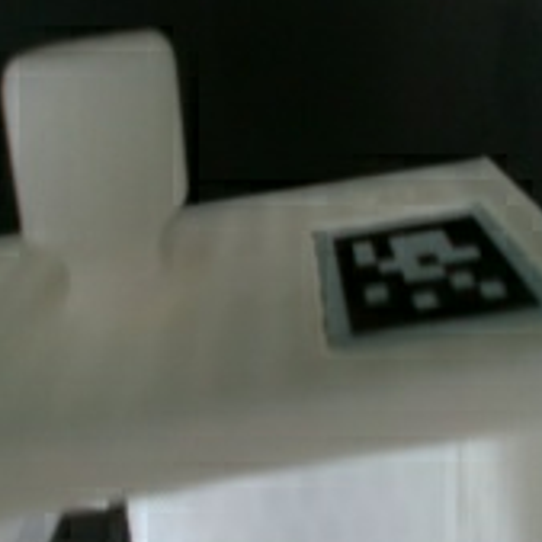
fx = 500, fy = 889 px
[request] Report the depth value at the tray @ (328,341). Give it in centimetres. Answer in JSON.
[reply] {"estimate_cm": 5}
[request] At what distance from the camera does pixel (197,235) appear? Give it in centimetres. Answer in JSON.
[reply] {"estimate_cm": 8}
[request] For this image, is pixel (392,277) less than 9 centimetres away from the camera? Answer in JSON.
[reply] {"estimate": true}
